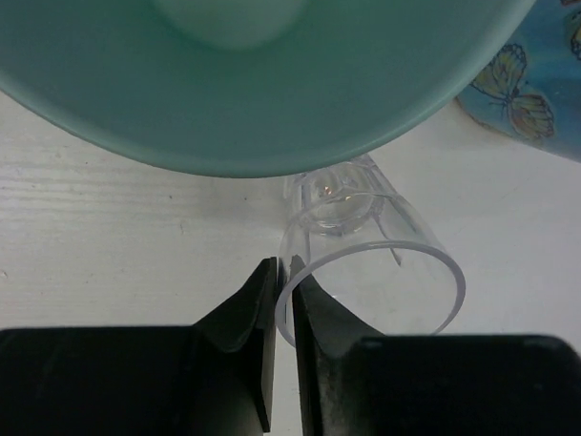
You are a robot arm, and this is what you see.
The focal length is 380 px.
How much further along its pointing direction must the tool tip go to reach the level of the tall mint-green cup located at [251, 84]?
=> Roughly 0.9 centimetres ahead of the tips.
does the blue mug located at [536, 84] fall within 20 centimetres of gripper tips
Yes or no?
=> Yes
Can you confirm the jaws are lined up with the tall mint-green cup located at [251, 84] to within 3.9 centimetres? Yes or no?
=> No
